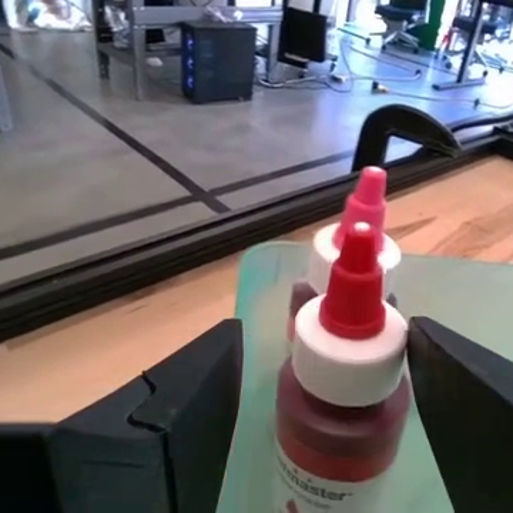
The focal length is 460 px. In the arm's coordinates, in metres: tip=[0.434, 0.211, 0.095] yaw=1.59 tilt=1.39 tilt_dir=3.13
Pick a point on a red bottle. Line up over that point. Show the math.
Red bottle: pixel (342, 379)
Where the gripper would land: (329, 341)
Error right in the picture ≈ 0.003 m
Error up in the picture ≈ -0.010 m
Picture right, in the arm's axes = (cos(yaw), sin(yaw)) = (cos(1.59), sin(1.59)) = (-0.019, 1.000)
Picture up, in the arm's axes = (-sin(yaw), cos(yaw)) = (-1.000, -0.019)
Move = error right × picture right + error up × picture up = 0.003 × (-0.019, 1.000) + (-0.010) × (-1.000, -0.019) = (0.010, 0.003) m
New position = tip + move = (0.434, 0.211) + (0.010, 0.003) = (0.444, 0.214) m
Length of the move = √(0.010² + 0.003²) = 0.010 m
Lined up to begin with (within 0.02 m)? 0.010 < 0.02, so yes
